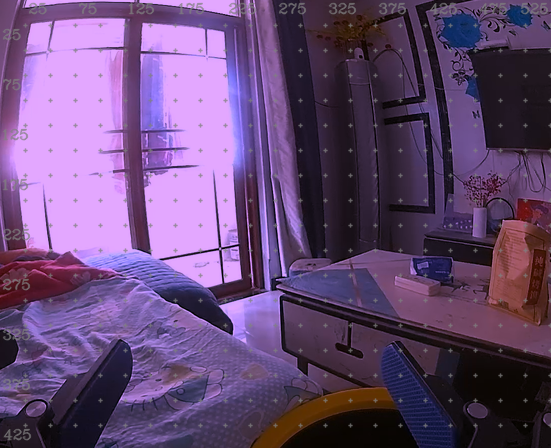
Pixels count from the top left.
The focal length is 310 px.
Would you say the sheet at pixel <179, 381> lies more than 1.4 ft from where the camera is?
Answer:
no
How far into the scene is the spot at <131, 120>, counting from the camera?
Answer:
5.6 ft
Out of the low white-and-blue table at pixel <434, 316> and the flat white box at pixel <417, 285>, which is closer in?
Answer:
the low white-and-blue table
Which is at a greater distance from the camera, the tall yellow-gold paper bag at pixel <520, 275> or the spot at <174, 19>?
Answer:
the spot at <174, 19>
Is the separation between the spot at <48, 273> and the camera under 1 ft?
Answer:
no
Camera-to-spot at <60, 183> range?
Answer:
4.9 ft
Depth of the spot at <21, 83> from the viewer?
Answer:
4.0 ft
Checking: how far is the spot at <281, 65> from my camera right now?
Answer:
6.4 ft
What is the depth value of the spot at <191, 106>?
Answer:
6.6 ft
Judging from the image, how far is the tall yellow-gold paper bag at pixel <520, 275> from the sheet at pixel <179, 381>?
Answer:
2.6 ft
